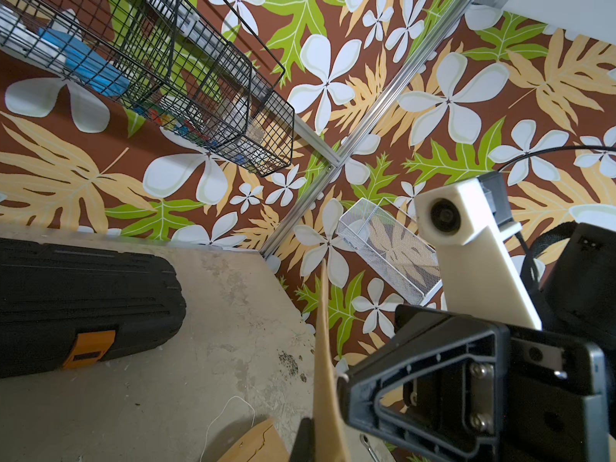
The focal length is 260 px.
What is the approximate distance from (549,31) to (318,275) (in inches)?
31.14

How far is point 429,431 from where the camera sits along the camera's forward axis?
0.393 ft

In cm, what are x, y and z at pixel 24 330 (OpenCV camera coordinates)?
(-27.1, 8.9, 26.1)

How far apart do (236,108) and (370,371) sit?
19.07 inches

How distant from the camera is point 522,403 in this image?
0.403 ft

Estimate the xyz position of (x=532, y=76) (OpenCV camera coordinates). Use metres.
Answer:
(0.512, -0.330, 0.562)

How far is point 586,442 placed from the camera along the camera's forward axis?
0.343 feet

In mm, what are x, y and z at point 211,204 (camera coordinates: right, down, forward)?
(-228, -59, 626)

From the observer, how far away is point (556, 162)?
51.7 cm

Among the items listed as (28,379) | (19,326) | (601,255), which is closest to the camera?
(601,255)

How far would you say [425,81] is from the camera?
69.7 cm

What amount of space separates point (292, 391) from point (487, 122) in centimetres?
71.3

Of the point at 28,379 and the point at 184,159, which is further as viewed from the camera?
the point at 184,159

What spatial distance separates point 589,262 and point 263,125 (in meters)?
0.533

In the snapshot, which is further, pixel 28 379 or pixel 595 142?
pixel 595 142

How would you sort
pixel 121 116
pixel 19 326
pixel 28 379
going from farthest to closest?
pixel 121 116
pixel 28 379
pixel 19 326

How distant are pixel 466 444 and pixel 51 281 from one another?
406mm

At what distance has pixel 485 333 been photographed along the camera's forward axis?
0.124 meters

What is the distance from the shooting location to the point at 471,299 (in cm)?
16.0

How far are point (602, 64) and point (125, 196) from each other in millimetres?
977

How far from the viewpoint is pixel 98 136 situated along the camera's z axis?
40.6 cm

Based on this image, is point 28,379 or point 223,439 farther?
point 223,439

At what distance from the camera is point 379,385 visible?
11.5 centimetres
